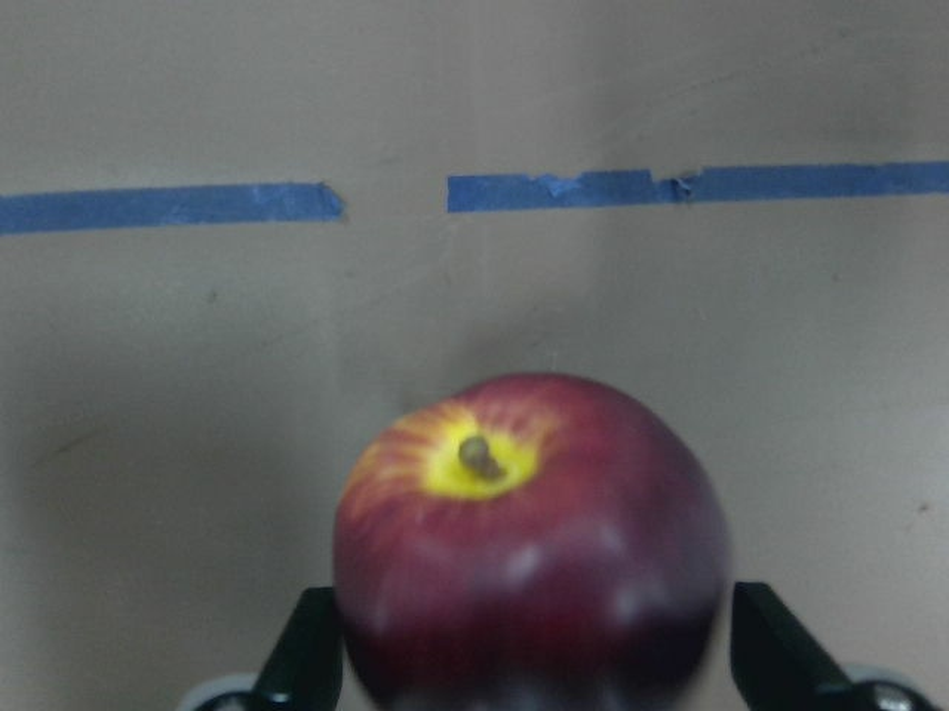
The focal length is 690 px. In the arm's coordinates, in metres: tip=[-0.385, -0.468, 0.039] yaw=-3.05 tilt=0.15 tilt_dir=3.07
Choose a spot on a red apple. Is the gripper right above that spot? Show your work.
Red apple: at (531, 541)
Going straight down, the gripper lands at: (531, 604)
Offset right in the image ≈ 0.000 m
Offset up in the image ≈ 0.017 m
Image right, in the arm's axes = (cos(yaw), sin(yaw)) = (cos(-3.05), sin(-3.05)) = (-0.996, -0.091)
Image up, in the arm's axes = (-sin(yaw), cos(yaw)) = (0.091, -0.996)
Move = offset right × image right + offset up × image up = 0.000 × (-0.996, -0.091) + 0.017 × (0.091, -0.996) = (0.002, -0.017) m
New position = tip + move = (-0.385, -0.468) + (0.002, -0.017) = (-0.383, -0.485) m
Distance to move = √(0.002² + (-0.017)²) = 0.017 m
Lined up (within 0.02 m)? 0.017 < 0.02, so yes
